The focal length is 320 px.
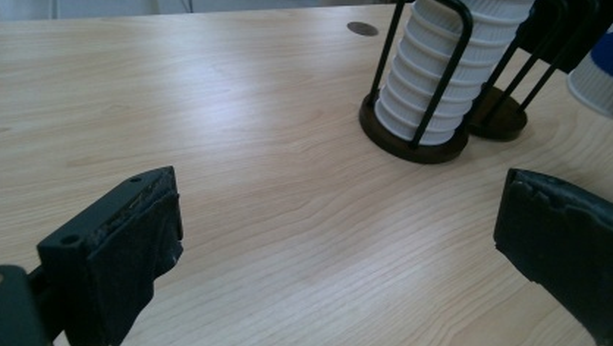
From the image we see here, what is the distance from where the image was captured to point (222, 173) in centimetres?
24.2

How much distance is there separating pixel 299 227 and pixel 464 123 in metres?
0.192

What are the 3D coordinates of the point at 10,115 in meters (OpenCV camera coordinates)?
(-0.234, -0.046, 0.249)

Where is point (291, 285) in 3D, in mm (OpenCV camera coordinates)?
(-9, 68, 191)

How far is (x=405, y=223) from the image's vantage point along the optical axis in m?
0.237

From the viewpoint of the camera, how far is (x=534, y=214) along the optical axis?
0.074 metres

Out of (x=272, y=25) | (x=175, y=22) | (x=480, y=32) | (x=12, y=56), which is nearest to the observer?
(x=480, y=32)

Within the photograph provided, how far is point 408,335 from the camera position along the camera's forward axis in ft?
0.597

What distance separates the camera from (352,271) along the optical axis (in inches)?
8.01

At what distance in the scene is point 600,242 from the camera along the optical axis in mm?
61

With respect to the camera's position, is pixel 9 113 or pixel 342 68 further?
pixel 342 68

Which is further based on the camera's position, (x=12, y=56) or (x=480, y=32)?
(x=12, y=56)

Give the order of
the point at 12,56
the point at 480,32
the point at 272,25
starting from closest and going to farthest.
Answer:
the point at 480,32, the point at 12,56, the point at 272,25

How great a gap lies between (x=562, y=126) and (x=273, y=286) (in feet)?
1.278

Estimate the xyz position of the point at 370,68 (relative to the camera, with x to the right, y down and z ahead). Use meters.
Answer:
(0.079, -0.131, 0.397)

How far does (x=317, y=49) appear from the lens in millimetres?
410

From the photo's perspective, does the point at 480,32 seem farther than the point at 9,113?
No

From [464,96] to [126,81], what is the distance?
302mm

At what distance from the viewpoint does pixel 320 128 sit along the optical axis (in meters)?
0.299

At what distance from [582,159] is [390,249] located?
266mm

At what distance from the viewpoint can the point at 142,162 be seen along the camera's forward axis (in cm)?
23.8

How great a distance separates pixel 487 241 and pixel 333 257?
0.121 m

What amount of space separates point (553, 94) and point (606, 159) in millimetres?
129
